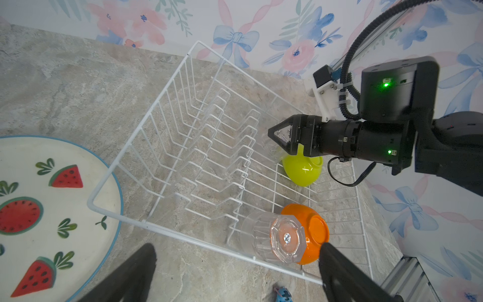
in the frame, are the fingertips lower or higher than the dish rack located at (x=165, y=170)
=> In the frame, the fingertips appear lower than the dish rack located at (x=165, y=170).
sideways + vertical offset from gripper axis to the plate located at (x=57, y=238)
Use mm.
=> Aligning the claw with the plate located at (x=57, y=238) in the gripper frame takes 219 millimeters left and 90 millimeters down.
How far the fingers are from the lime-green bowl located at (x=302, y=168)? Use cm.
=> The lime-green bowl located at (x=302, y=168) is located 35.4 centimeters from the end effector's fingertips.
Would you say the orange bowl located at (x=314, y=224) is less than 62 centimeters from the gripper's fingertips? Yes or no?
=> yes
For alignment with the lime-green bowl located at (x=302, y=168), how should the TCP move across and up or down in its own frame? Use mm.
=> In gripper coordinates, pointing the fingers straight at the lime-green bowl located at (x=302, y=168) calls for a shift of 162 millimeters right and 123 millimeters down.
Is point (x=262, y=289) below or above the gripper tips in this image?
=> Point (x=262, y=289) appears below the gripper tips in the image.
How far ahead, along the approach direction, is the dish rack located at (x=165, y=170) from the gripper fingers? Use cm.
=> The fingertips would draw level with the dish rack located at (x=165, y=170) after a forward move of 22.2 centimeters.
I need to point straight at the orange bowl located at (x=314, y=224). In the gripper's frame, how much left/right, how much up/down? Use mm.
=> The sideways and vertical offset from the gripper's axis to the orange bowl located at (x=314, y=224) is 157 millimeters right and 181 millimeters down.
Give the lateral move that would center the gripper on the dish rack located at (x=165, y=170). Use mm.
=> Lining my fingers up with the dish rack located at (x=165, y=170) takes a sideways move of 138 millimeters left.
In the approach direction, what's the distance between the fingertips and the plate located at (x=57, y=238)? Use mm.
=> The approach depth from the fingertips to the plate located at (x=57, y=238) is about 84 millimeters.
